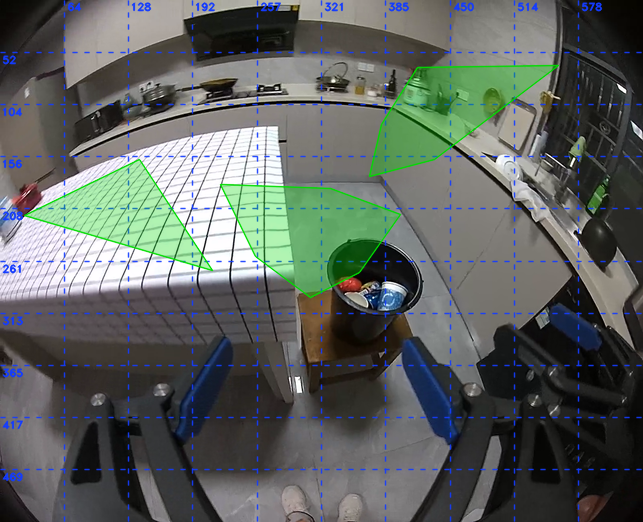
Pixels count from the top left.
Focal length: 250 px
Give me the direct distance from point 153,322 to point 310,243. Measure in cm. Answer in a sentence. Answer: It's about 131.7 cm.
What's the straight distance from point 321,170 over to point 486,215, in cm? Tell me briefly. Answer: Roughly 144.6 cm.
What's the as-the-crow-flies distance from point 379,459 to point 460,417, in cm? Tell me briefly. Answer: 104.7 cm
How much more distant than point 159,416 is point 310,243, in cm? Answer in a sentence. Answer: My estimate is 153.8 cm.
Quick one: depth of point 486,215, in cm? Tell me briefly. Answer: 94.8 cm from the camera.
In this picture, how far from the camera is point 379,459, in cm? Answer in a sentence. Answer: I'd estimate 77.9 cm.
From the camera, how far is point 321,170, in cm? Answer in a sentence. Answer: I'd estimate 200.1 cm.
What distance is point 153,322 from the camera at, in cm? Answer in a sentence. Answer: That's 33.2 cm.
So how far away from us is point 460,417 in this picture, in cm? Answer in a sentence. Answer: Point 460,417 sits about 6.4 cm away.
